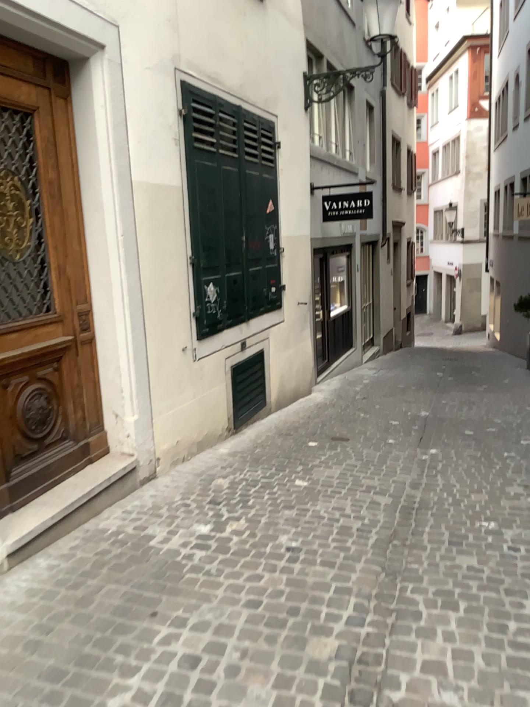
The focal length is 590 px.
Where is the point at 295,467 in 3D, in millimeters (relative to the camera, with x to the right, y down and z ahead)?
(228, 898, 4586)

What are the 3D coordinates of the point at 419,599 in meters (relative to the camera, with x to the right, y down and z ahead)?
(0.69, 1.12, 2.66)

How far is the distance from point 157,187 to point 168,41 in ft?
3.54

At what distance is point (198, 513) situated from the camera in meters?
3.64

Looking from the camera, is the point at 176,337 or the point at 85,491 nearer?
the point at 85,491

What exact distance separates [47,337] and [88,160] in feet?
3.70

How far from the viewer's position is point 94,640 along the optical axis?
7.85ft

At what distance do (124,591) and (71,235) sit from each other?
7.03 ft

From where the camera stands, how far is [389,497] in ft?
13.0

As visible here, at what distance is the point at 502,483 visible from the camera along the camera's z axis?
13.7ft

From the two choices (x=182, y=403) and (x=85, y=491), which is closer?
(x=85, y=491)

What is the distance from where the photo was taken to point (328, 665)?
2227mm

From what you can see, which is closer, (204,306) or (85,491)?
(85,491)

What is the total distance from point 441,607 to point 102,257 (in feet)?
9.14

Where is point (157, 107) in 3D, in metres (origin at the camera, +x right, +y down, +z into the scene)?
(-0.76, -1.70, 4.11)

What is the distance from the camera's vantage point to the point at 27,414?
3383 millimetres

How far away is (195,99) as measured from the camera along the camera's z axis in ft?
15.2

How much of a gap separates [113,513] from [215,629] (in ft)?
4.48

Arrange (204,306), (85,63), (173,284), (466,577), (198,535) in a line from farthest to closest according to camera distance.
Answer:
(204,306) → (173,284) → (85,63) → (198,535) → (466,577)

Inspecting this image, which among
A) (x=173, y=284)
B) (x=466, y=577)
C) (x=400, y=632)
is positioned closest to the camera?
(x=400, y=632)

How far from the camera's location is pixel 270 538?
10.9 feet

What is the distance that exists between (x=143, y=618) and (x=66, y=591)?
46cm

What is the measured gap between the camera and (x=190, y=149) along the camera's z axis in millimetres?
4602
